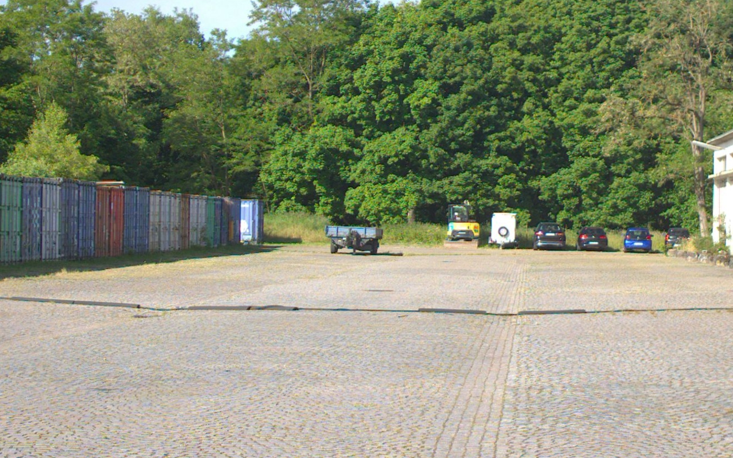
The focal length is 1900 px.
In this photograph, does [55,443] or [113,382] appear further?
[113,382]

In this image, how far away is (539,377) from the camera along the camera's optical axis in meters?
19.2

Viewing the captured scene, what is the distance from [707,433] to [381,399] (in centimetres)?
334

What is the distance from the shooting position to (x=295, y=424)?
13936 millimetres

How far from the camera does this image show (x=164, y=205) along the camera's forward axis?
74.4 meters

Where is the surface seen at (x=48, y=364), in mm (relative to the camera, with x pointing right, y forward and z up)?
(-3231, 19333, -1369)

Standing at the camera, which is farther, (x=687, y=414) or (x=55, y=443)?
(x=687, y=414)

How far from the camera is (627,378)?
19.1 m

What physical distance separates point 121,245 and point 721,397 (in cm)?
5091

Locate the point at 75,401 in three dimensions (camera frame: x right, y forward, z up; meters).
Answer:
(-2.31, 15.09, -1.35)

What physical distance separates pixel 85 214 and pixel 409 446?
4885cm

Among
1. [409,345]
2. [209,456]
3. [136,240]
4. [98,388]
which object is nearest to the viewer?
[209,456]

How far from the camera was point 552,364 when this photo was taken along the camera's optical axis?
2116cm

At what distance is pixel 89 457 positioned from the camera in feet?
38.0

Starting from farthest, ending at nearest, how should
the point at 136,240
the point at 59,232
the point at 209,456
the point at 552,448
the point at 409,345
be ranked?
the point at 136,240, the point at 59,232, the point at 409,345, the point at 552,448, the point at 209,456

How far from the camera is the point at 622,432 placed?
13.9 metres

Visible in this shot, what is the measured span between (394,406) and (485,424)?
47.9 inches

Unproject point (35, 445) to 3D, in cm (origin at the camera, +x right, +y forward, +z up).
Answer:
(-211, 1212, -137)

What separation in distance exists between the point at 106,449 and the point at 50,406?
2756 millimetres

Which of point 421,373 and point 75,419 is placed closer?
point 75,419

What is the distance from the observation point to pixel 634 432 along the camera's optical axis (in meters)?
13.8

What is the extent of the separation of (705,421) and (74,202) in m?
46.4

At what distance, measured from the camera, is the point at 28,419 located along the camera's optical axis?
13814 mm
